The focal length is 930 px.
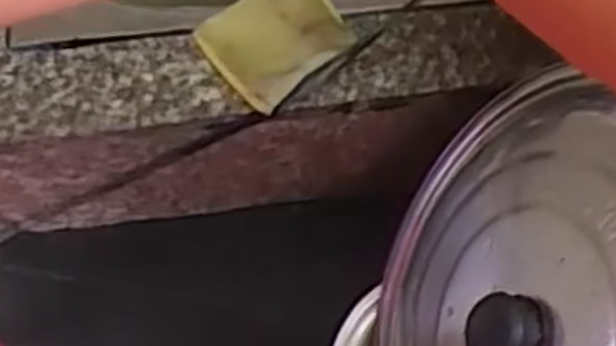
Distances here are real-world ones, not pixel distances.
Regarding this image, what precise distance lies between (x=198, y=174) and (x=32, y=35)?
15.9cm

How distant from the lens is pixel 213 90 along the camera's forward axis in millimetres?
680

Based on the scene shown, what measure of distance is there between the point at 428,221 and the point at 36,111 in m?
0.29

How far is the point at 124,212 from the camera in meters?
0.80

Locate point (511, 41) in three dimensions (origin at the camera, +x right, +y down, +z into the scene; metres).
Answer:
(0.149, -0.096, 0.672)

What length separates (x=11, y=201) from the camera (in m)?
0.75

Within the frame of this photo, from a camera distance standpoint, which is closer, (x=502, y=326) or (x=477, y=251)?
(x=502, y=326)

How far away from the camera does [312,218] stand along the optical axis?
2.634 ft

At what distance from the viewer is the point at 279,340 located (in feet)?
2.53

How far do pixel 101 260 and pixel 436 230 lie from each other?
326mm

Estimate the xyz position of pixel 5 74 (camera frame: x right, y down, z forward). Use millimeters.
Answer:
(-216, -71, 698)

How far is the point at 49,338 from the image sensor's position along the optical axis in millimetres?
773

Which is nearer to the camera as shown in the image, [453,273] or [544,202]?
[544,202]

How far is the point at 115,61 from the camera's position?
69.6 cm

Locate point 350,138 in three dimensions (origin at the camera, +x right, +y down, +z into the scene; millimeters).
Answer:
(33, -26, 712)

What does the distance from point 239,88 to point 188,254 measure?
19.1cm

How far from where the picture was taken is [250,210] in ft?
2.65

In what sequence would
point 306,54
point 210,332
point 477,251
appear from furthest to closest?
point 210,332
point 306,54
point 477,251

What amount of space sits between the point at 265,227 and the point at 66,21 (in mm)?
232

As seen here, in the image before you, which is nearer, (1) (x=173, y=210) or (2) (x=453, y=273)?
(2) (x=453, y=273)

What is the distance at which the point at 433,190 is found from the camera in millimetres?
628

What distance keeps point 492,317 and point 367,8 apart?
29.1cm

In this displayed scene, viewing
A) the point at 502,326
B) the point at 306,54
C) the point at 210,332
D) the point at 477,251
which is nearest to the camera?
the point at 502,326
